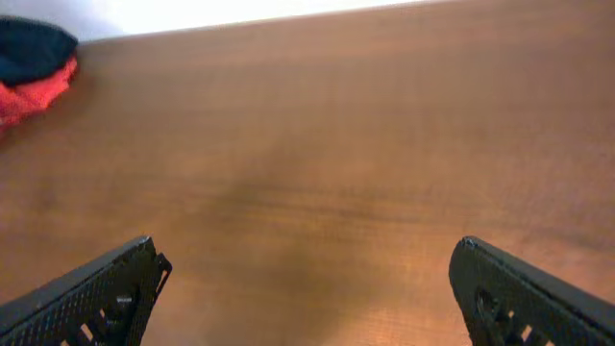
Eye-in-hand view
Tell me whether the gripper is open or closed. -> Open
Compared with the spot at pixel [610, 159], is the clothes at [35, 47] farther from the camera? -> yes
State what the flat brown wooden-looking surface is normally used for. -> Probably as a tabletop, for placing things on
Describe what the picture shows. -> A blurry view of a mostly bare brown wooden-looking surface, with dark blue and red fabric-like items at the upper left and two black gripper fingers at the bottom corners.
